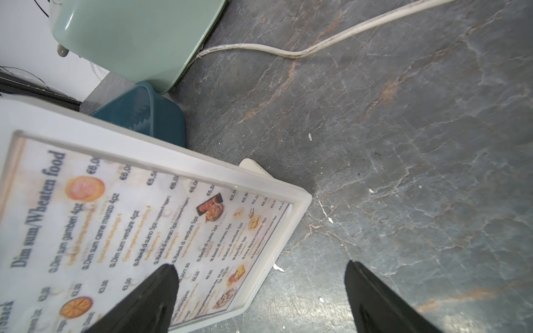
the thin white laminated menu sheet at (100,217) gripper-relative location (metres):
left: 0.09, up: 0.02, forward: 0.01
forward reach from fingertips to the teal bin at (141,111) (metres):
0.32
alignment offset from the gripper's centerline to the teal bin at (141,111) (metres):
left: 0.24, up: 0.01
